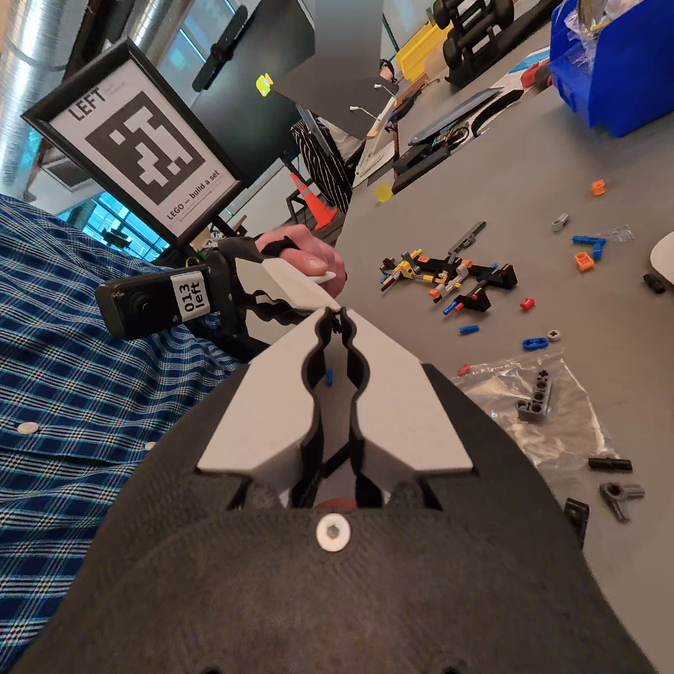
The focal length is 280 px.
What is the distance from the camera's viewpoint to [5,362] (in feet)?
0.735

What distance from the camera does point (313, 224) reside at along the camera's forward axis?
13.536ft

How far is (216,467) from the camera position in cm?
6.4

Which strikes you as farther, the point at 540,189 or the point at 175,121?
the point at 175,121

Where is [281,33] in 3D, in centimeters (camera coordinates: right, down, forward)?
(-52.4, -285.7, 266.5)

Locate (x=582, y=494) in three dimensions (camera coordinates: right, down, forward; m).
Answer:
(0.127, 0.082, 0.147)

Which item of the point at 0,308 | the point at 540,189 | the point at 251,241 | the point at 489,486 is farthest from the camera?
the point at 540,189

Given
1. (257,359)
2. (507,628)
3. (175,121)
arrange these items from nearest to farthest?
(507,628), (257,359), (175,121)

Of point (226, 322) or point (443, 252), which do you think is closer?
point (226, 322)

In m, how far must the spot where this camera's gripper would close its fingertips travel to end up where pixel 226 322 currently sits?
0.143

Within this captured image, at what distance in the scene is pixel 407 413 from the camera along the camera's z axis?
0.077 m

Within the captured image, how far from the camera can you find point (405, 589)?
4.3cm

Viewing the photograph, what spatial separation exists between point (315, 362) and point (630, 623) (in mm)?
166

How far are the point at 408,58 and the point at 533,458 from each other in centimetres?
189.2

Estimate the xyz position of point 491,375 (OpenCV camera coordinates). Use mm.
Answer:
(120, 29, 219)

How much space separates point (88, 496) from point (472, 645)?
0.915 feet

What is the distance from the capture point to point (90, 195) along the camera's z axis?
438.3 centimetres

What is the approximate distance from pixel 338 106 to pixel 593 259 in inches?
34.42

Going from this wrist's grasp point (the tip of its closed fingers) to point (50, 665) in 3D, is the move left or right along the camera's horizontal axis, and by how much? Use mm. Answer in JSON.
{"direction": "left", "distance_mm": 40}

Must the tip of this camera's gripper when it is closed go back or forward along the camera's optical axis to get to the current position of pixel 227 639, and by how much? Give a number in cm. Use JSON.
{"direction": "back", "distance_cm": 11.4}

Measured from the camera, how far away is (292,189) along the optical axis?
4.781 m

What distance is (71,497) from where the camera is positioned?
206mm

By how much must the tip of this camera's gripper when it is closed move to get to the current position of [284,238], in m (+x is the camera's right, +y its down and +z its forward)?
(-0.042, -0.063, 0.071)

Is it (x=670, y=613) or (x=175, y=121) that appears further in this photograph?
(x=175, y=121)

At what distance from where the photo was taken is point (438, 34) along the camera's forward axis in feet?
4.322

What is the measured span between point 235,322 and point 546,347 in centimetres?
24.2

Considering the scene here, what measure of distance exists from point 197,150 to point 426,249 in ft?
1.907
